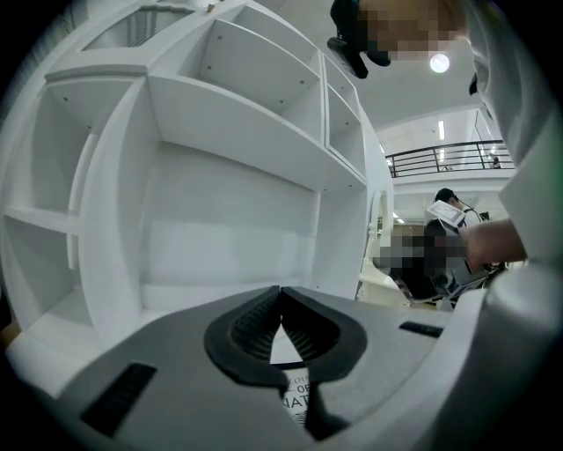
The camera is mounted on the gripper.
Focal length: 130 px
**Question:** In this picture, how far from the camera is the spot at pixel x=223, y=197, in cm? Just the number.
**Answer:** 42.4

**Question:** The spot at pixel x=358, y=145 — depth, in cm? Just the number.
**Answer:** 49.6

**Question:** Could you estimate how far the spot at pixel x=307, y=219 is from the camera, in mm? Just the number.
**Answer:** 643

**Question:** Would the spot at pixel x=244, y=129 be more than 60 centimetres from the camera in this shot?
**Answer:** no

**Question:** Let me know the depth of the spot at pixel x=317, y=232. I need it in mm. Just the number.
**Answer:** 670

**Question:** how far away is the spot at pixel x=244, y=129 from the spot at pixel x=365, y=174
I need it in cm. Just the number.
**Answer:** 47.6

